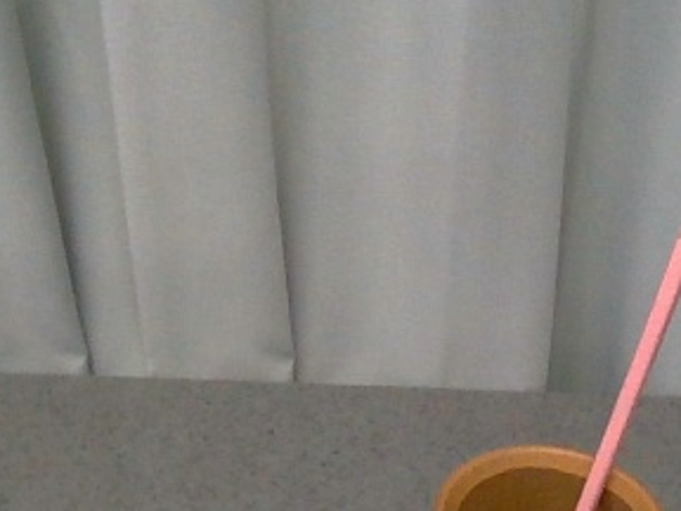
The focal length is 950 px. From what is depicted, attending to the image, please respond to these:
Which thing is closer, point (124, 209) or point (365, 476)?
point (365, 476)

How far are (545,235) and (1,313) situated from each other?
354mm

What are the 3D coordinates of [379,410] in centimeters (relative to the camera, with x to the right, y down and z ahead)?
(2.5, 10.0, 59.7)

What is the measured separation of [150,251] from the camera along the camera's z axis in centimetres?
58.9

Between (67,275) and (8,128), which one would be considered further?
(67,275)

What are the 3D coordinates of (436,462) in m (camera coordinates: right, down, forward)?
(0.057, 0.123, 0.549)

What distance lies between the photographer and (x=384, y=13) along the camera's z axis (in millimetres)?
532

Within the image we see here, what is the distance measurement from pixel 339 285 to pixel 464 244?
0.092m

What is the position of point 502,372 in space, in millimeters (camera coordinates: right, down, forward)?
(107, 78, 616)

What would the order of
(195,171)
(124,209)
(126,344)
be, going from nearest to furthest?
(195,171), (124,209), (126,344)

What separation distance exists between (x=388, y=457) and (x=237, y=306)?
140mm

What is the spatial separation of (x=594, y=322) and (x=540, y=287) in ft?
0.211

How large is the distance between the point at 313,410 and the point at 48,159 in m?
0.226

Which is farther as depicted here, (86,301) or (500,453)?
(86,301)

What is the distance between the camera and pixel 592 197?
598 millimetres

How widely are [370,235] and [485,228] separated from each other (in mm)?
74

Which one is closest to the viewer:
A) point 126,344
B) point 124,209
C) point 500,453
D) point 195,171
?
point 500,453

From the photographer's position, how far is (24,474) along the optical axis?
0.550 metres

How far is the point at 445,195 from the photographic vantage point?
1.843 ft

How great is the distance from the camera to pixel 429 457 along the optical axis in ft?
1.810

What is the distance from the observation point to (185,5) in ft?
1.694

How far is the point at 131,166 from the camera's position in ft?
1.837

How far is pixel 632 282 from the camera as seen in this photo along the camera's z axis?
2.005 ft
